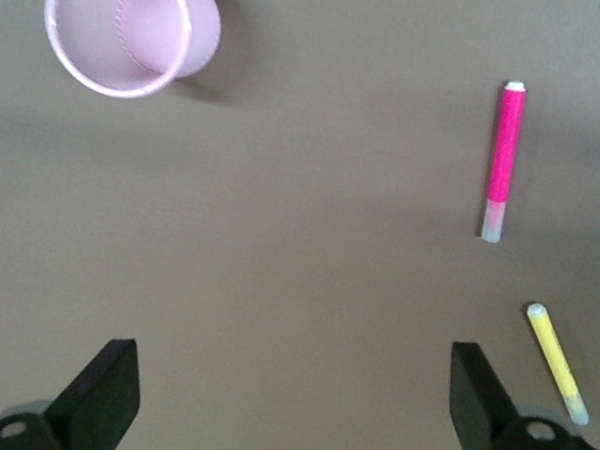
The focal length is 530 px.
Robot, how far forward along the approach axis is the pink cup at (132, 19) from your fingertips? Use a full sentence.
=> Ignoring sideways offset, the pink cup at (132, 19) is ahead of the fingertips along the gripper's pointing direction by 26.1 cm.
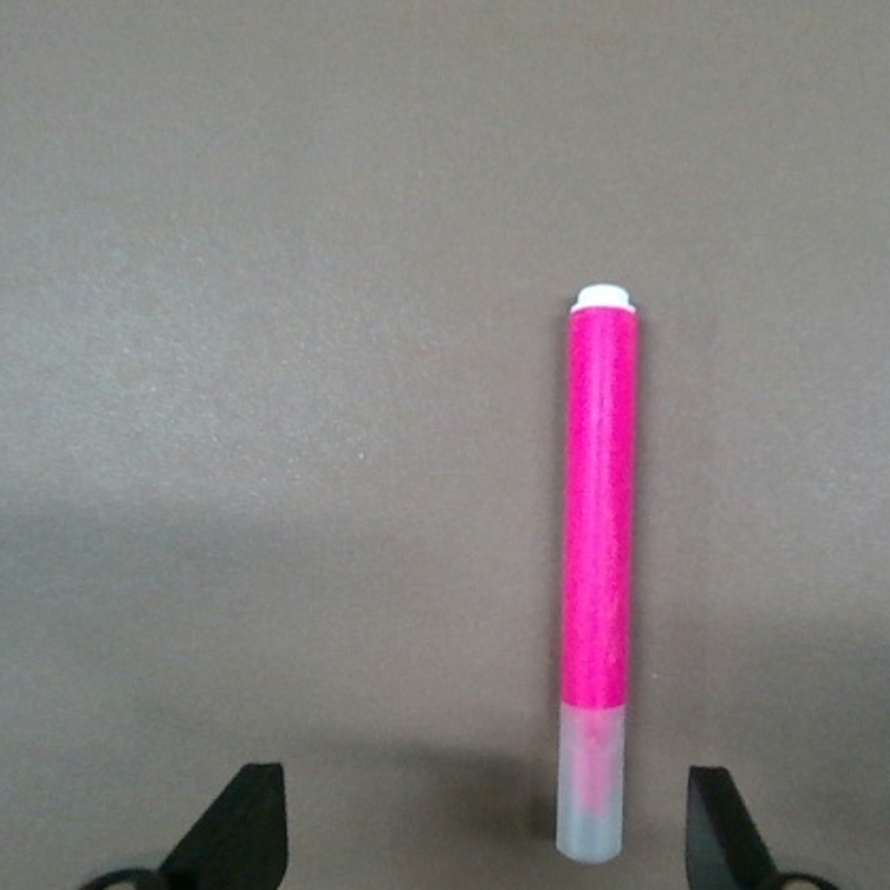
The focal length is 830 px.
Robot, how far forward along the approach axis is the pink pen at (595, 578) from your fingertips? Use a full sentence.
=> Ignoring sideways offset, the pink pen at (595, 578) is ahead of the fingertips along the gripper's pointing direction by 2.8 cm.
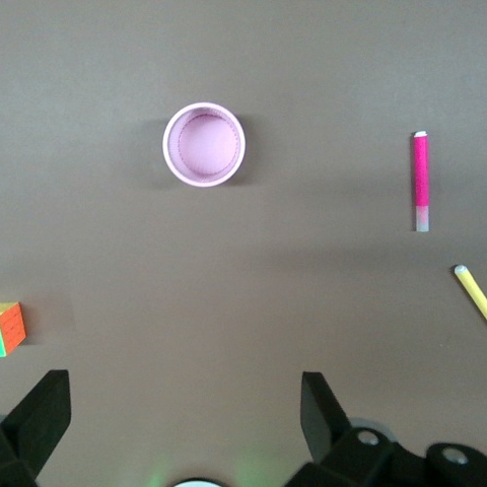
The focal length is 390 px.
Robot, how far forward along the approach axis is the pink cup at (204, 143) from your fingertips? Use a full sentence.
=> Ignoring sideways offset, the pink cup at (204, 143) is ahead of the fingertips along the gripper's pointing direction by 37.1 cm.
